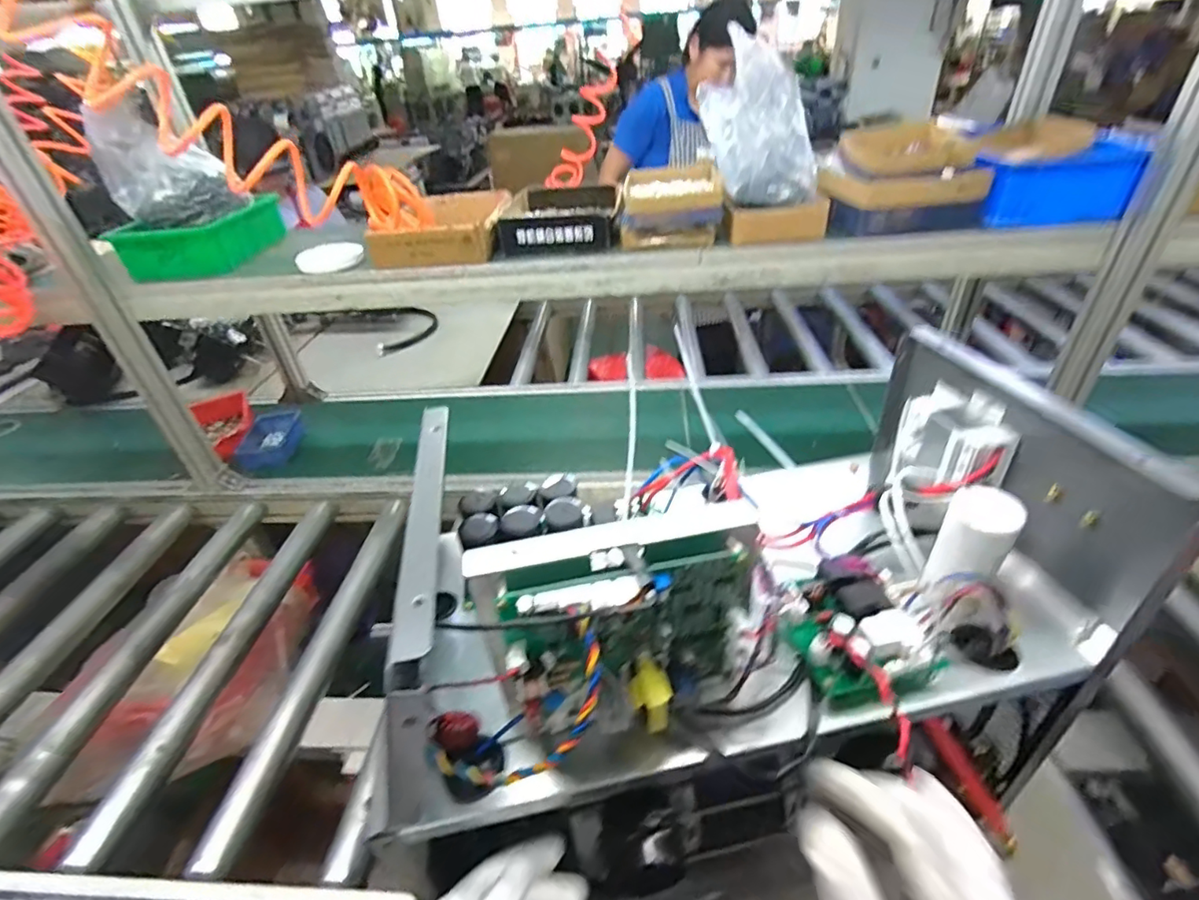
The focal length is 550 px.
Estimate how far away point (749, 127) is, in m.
0.719
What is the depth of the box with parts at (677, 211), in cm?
84.7
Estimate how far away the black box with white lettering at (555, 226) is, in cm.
88.4
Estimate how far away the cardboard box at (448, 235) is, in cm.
90.1
